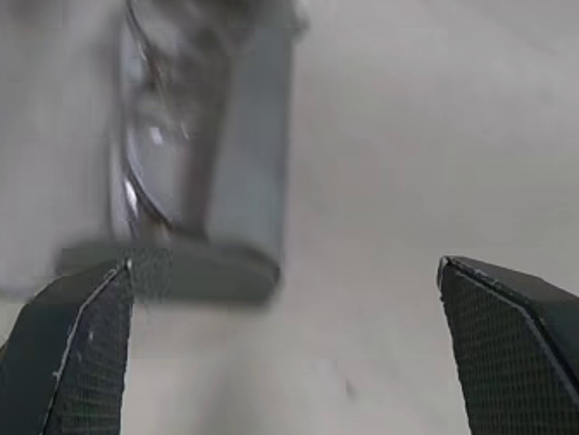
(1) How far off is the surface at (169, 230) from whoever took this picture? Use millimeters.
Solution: 160 mm.
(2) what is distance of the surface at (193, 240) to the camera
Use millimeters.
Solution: Roughly 158 mm from the viewpoint.
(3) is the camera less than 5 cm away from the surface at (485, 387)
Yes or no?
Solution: no
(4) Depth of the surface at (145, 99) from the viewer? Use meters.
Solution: Maybe 0.194 m.
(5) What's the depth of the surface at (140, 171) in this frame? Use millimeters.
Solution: Roughly 177 mm.
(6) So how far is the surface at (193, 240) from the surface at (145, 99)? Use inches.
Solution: The distance is about 2.2 in.
